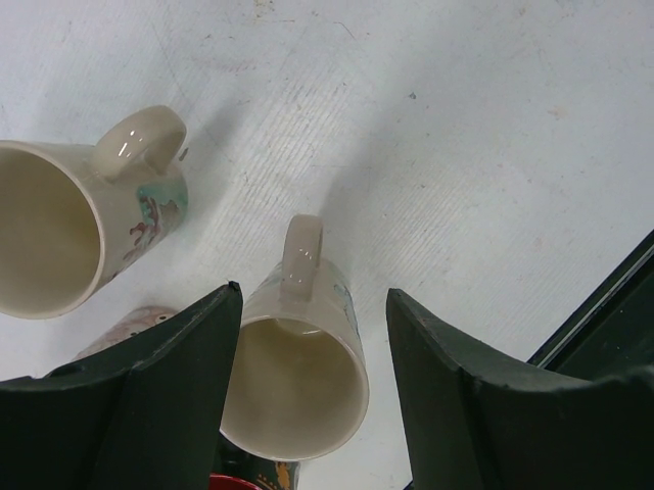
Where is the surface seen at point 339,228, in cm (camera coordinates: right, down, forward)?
(1.2, -1.8, 33.1)

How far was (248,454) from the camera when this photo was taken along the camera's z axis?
0.282 metres

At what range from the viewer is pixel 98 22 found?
0.977ft

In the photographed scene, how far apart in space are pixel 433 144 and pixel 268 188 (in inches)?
5.31

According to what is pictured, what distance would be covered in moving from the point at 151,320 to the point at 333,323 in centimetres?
18.8

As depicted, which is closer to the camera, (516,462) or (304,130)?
(516,462)

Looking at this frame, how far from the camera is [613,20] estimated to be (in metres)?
0.283

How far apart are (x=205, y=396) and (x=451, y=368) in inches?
2.71

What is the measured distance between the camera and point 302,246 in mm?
218

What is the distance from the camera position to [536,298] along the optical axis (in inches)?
13.39

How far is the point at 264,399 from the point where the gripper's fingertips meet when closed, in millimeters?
132

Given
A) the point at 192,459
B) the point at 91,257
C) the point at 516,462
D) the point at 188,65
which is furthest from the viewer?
the point at 188,65

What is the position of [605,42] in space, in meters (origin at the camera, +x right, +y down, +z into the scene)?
(0.202, -0.150, 0.286)

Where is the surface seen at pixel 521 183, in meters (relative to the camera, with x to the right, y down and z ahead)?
(0.155, -0.052, 0.315)

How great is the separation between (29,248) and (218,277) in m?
0.139

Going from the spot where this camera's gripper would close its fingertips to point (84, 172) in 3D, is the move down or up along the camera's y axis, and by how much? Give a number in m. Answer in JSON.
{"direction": "up", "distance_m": 0.056}

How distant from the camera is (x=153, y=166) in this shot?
269 mm

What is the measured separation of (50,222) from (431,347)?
0.910 ft

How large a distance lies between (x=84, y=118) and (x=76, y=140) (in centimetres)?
1.9

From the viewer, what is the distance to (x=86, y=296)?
20.7 centimetres

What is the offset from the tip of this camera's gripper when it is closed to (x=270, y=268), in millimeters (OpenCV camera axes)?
(-42, -1, 194)

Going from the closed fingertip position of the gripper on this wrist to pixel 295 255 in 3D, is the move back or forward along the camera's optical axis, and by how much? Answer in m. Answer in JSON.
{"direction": "forward", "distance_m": 0.067}

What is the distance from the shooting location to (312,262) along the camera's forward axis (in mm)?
219

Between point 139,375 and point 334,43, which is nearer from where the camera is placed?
point 139,375

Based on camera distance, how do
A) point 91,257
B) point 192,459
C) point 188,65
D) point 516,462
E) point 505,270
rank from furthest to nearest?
1. point 505,270
2. point 188,65
3. point 91,257
4. point 192,459
5. point 516,462

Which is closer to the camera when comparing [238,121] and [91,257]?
[91,257]

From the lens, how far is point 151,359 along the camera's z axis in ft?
0.265
